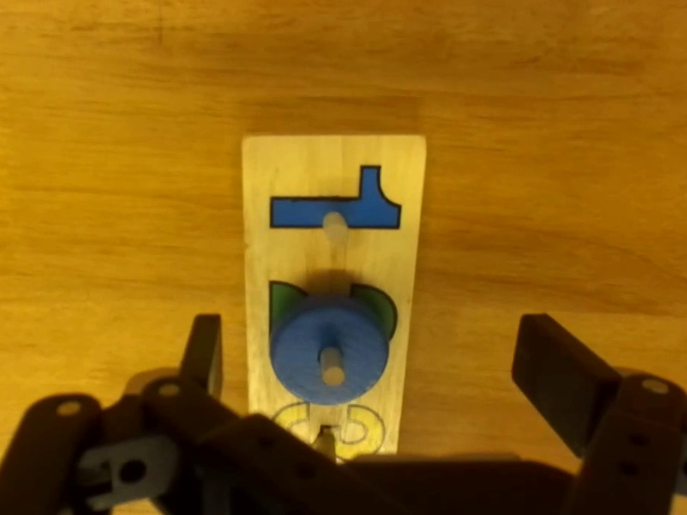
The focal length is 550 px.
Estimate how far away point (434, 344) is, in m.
0.20
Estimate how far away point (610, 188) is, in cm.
17.2
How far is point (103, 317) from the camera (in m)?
0.19
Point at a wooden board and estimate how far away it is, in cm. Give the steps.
Pixel: (262, 260)
Edge pixels: (245, 297), (412, 297)
Span in the image = 412 - 245 = 167 px
Real span ≈ 5.5 cm
Depth = focal length × real span / span in the image = 550 × 5.5 / 167 = 18.1 cm
